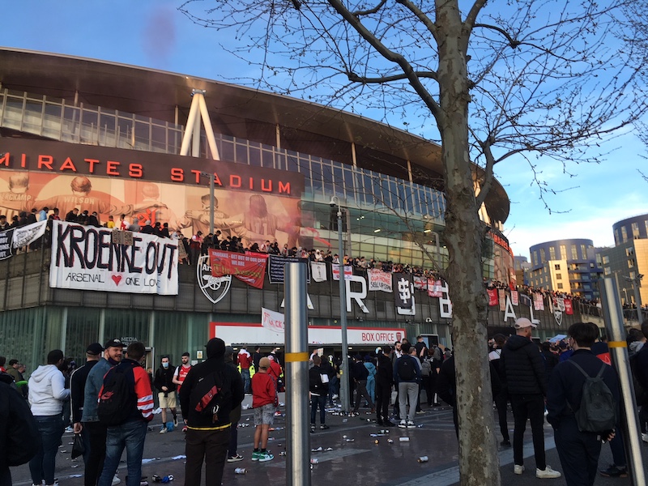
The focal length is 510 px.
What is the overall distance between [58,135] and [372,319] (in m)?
25.6

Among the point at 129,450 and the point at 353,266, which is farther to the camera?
the point at 353,266

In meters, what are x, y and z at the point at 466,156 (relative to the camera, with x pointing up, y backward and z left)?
(0.83, -4.93, -1.37)

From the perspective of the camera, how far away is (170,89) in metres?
38.5

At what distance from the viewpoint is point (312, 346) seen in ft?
85.7

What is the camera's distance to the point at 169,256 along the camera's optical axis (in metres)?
21.8

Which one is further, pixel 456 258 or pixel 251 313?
pixel 251 313

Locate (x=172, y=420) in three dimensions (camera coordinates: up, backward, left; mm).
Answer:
(-5241, -15055, 4477)

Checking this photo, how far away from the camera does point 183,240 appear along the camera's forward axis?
22.9 metres

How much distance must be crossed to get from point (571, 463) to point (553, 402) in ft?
1.97

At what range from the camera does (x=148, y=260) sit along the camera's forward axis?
69.1 ft

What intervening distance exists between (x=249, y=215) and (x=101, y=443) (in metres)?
30.3

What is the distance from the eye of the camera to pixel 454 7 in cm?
521

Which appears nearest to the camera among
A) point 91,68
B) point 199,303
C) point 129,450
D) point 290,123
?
point 129,450

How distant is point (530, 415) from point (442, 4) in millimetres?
5296

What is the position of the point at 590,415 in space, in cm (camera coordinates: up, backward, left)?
(-152, -450, -234)

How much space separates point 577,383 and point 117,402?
183 inches

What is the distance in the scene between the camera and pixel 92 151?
107 ft

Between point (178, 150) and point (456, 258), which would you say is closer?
point (456, 258)

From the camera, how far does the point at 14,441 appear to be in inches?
125

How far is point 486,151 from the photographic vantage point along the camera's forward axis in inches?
227

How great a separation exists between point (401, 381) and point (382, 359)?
74cm

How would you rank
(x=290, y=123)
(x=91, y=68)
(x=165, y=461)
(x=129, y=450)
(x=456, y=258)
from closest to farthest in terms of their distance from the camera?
(x=456, y=258)
(x=129, y=450)
(x=165, y=461)
(x=91, y=68)
(x=290, y=123)
